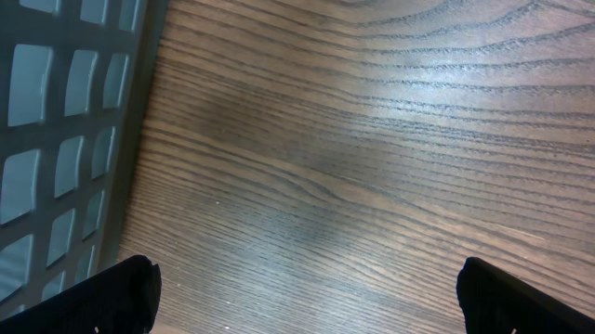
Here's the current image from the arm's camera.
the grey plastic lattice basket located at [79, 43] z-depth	10.7 centimeters
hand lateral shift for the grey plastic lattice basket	7.8 centimeters left
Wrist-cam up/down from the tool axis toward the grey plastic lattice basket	up
